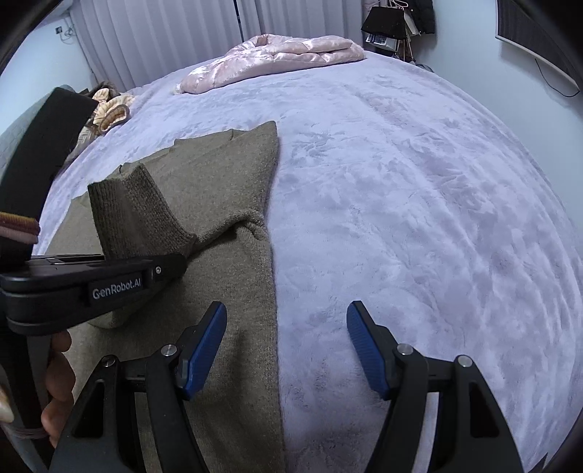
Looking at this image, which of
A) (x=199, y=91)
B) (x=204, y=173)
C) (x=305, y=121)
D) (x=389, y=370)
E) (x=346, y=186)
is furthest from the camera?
(x=199, y=91)

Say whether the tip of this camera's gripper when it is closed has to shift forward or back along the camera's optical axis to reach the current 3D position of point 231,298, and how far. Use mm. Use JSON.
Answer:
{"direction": "forward", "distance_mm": 21}

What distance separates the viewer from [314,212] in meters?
0.185

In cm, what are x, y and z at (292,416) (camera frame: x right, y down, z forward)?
(0.4, 9.6, 10.1)

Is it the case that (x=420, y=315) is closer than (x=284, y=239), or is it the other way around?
(x=420, y=315)

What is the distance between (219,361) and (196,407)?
3.7 cm

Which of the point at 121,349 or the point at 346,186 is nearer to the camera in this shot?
the point at 121,349

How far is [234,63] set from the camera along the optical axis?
458 millimetres

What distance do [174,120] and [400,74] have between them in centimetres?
57.1

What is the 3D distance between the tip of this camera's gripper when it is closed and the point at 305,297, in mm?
18

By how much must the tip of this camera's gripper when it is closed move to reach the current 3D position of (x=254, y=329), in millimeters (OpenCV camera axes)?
(-21, 14, 5)

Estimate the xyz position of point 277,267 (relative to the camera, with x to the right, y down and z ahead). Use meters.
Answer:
(-0.005, 0.014, 0.161)

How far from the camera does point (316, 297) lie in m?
0.141

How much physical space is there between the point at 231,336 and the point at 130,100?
1.104 m

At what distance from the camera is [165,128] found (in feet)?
1.193

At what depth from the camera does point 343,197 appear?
0.623 ft

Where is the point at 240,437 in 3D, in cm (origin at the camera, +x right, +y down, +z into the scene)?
(-2.6, 10.9, 9.3)

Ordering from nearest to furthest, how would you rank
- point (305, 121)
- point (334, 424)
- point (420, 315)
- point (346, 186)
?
point (334, 424) < point (420, 315) < point (346, 186) < point (305, 121)

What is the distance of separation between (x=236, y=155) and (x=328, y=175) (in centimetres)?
10.4

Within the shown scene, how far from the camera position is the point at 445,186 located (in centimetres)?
17.7

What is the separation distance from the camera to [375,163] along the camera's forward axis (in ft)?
0.698

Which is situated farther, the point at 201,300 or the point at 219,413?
the point at 201,300

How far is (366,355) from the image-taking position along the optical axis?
0.273ft

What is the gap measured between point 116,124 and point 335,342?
0.876 m

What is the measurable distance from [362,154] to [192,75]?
69.4 cm

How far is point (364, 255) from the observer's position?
6.01 inches

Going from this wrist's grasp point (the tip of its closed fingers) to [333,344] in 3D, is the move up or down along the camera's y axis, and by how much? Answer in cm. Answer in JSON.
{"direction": "down", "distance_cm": 1.9}
